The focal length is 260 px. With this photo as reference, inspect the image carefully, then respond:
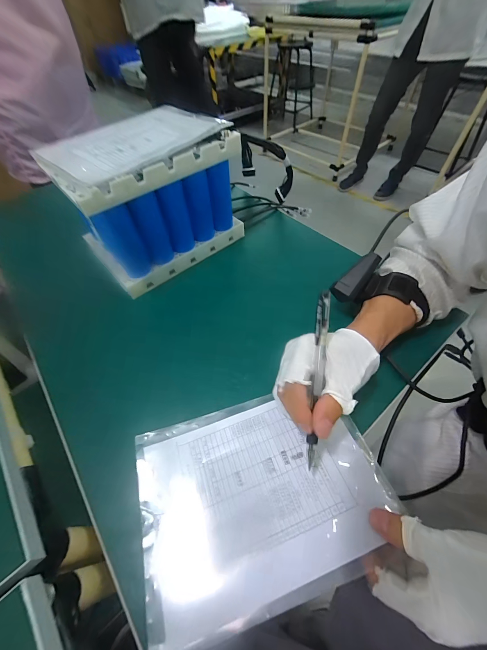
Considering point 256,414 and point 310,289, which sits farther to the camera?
point 310,289

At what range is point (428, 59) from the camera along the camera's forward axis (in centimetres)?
114.2

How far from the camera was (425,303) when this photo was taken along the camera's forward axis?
0.994 feet

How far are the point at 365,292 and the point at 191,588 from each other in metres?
0.348

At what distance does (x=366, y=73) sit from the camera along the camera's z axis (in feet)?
6.187

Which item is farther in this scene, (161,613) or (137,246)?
(137,246)

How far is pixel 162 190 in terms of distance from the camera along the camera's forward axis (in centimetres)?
34.1

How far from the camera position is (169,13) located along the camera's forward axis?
1.398 meters

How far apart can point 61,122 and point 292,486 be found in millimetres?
1154

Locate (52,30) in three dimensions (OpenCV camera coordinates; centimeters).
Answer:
(-53.0, -81.7, 71.8)

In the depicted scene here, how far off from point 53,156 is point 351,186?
6.258ft

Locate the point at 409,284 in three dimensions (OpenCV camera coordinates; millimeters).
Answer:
(199, -48, 309)

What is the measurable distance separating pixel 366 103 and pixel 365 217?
1.234 m

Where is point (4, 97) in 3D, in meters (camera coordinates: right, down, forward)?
(-0.656, -0.623, 0.709)

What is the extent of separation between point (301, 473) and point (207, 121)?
483 mm

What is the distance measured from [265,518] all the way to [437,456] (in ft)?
0.829

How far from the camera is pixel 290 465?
262mm

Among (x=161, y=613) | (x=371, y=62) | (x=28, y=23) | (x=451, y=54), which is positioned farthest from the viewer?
(x=371, y=62)

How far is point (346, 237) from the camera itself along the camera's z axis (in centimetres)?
167.9

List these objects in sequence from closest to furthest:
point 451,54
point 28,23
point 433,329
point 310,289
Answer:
point 433,329
point 310,289
point 28,23
point 451,54

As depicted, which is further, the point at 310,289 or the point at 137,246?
the point at 310,289

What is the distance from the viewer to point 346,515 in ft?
0.765

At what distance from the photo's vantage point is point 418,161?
1692 mm
